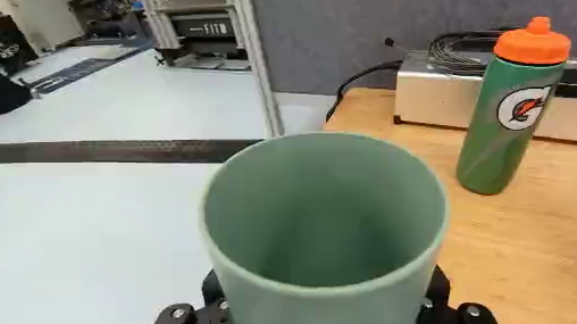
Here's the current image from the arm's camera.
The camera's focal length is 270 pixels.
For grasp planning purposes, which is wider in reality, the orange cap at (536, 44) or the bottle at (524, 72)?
The bottle.
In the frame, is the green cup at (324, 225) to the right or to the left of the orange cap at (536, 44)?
Left.
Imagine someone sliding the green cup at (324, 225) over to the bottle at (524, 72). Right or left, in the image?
Right.
